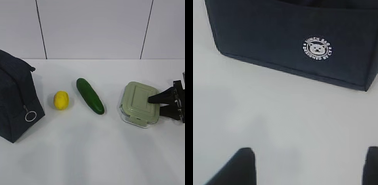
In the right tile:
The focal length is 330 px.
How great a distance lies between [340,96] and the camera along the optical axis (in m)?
0.425

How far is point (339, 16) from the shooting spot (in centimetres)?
34.3

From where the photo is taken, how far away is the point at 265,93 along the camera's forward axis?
0.434m

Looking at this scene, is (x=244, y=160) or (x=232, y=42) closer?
(x=244, y=160)

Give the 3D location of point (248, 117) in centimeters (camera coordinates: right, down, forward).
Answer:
(-4.6, 3.1, 41.5)

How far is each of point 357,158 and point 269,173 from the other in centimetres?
10.0

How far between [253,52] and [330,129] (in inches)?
5.74

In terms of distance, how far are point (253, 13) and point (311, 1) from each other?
76 mm

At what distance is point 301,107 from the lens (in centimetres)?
41.8

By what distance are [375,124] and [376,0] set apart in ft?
0.495

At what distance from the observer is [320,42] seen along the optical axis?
14.86 inches

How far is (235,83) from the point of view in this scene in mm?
447

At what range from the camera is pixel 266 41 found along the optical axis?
0.413 meters

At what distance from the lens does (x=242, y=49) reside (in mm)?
448

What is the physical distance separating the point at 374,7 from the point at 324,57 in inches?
3.55

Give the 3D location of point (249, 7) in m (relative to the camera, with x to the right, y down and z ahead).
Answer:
(-0.041, -0.097, 0.379)

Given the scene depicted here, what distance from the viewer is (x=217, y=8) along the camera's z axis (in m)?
0.403

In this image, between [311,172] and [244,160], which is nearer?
[244,160]

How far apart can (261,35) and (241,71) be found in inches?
2.87

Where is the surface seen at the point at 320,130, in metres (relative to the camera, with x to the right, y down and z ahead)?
(0.042, 0.045, 0.397)
